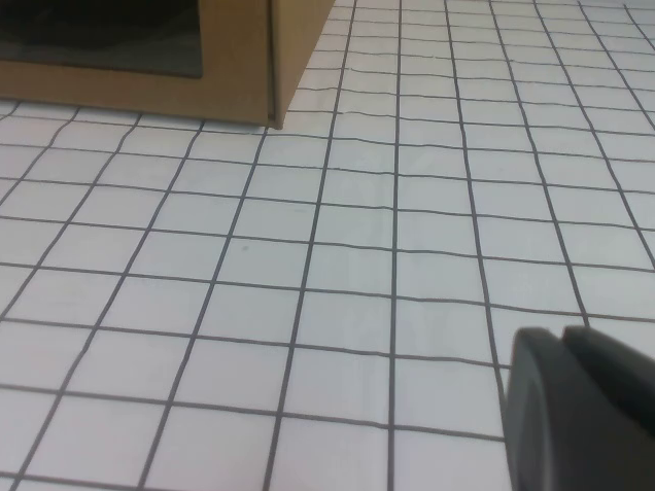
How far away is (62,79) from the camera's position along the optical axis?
1.499ft

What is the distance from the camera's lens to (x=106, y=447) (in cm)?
25.2

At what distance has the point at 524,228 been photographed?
37.5cm

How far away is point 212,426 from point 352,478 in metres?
0.062

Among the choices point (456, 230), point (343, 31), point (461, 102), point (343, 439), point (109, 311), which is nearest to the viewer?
point (343, 439)

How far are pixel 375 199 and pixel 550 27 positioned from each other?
36.6 cm

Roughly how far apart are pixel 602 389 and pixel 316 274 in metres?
0.250

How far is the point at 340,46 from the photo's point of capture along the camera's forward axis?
58.7cm

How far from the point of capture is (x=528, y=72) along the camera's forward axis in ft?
1.813

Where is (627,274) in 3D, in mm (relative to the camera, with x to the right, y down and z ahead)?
(164, 16, 345)

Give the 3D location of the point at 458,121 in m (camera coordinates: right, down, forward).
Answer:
(0.100, -0.094, 0.478)

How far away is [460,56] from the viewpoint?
0.577 meters

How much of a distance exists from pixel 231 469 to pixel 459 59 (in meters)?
0.444

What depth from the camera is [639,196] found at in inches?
16.00

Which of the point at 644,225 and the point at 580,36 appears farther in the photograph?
the point at 580,36

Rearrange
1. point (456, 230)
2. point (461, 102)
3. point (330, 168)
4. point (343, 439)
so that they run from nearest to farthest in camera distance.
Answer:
1. point (343, 439)
2. point (456, 230)
3. point (330, 168)
4. point (461, 102)

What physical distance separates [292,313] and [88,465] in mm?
116

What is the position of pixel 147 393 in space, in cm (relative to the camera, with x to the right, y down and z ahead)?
(-7.9, 6.5, 27.3)

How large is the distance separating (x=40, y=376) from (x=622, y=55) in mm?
559

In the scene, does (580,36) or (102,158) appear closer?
(102,158)

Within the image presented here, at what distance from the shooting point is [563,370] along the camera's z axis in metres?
0.096

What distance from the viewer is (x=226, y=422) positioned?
0.262 metres

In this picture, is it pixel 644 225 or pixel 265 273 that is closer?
pixel 265 273
